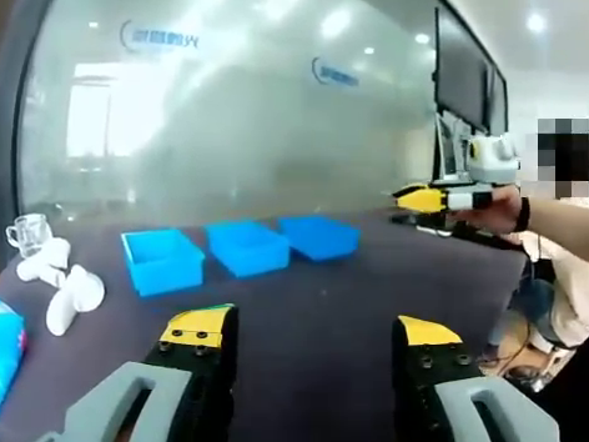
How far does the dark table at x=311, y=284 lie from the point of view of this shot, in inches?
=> around 16.9 inches
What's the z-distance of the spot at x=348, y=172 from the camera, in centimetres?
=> around 103.4 centimetres
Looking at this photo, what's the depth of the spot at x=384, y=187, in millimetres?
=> around 1199 millimetres
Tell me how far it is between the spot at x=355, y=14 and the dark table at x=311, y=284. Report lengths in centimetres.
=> around 107.9 centimetres
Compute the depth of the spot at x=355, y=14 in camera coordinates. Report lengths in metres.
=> around 0.847 metres
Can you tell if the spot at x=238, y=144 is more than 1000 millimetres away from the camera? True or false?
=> false
